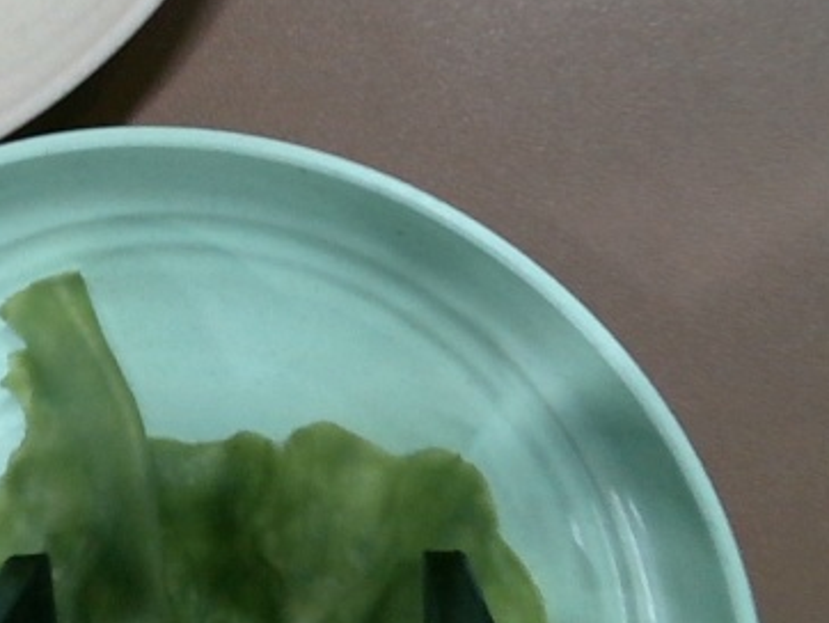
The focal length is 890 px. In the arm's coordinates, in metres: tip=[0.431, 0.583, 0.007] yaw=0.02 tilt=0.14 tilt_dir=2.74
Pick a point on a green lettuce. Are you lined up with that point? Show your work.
Green lettuce: pixel (246, 557)
Going straight down, the gripper lands at: (238, 582)
Error right in the picture ≈ 0.001 m
Error up in the picture ≈ 0.005 m
Picture right, in the arm's axes = (cos(yaw), sin(yaw)) = (cos(0.02), sin(0.02)) = (1.000, 0.020)
Picture up, in the arm's axes = (-sin(yaw), cos(yaw)) = (-0.020, 1.000)
Move = error right × picture right + error up × picture up = 0.001 × (1.000, 0.020) + 0.005 × (-0.020, 1.000) = (0.001, 0.005) m
Goal = tip + move = (0.431, 0.583) + (0.001, 0.005) = (0.432, 0.588) m
Length of the move = √(0.001² + 0.005²) = 0.005 m
Lined up (within 0.02 m)? 0.005 < 0.02, so yes
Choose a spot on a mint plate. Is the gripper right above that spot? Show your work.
Mint plate: pixel (360, 257)
Going straight down, the gripper lands at: (238, 582)
Error right in the picture ≈ 0.023 m
Error up in the picture ≈ 0.060 m
Picture right, in the arm's axes = (cos(yaw), sin(yaw)) = (cos(0.02), sin(0.02)) = (1.000, 0.020)
Picture up, in the arm's axes = (-sin(yaw), cos(yaw)) = (-0.020, 1.000)
Move = error right × picture right + error up × picture up = 0.023 × (1.000, 0.020) + 0.060 × (-0.020, 1.000) = (0.022, 0.060) m
Goal = tip + move = (0.431, 0.583) + (0.022, 0.060) = (0.453, 0.643) m
Length of the move = √(0.022² + 0.060²) = 0.064 m
Lined up (within 0.02 m)? 0.064 ≥ 0.02, so no
